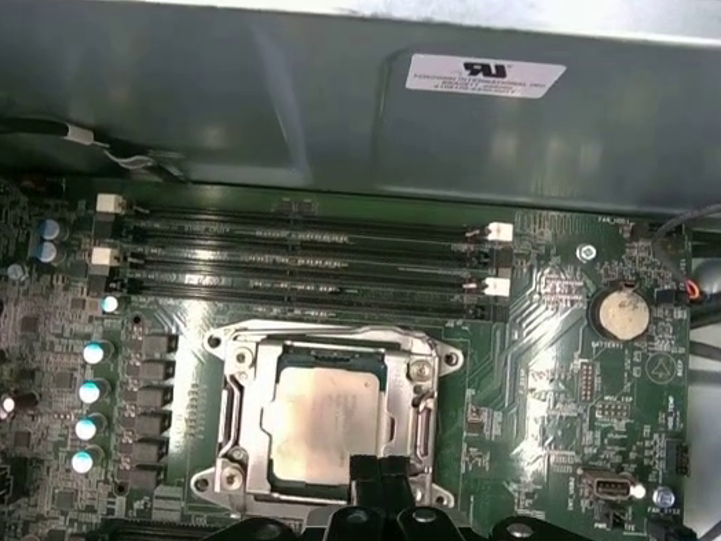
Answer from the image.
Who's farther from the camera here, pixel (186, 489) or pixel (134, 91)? pixel (186, 489)
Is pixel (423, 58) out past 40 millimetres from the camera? Yes.
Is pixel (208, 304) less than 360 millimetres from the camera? Yes.
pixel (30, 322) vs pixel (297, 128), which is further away pixel (30, 322)
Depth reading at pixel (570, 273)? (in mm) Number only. 221
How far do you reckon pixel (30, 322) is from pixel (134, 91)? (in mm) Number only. 124
